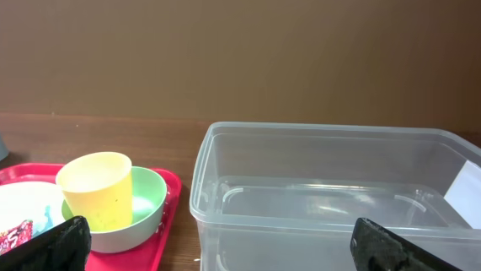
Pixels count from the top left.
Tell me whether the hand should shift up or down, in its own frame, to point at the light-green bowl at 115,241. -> down
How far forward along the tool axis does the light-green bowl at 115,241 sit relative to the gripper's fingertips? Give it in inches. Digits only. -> 5.4
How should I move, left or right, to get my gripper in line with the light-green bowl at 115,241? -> left
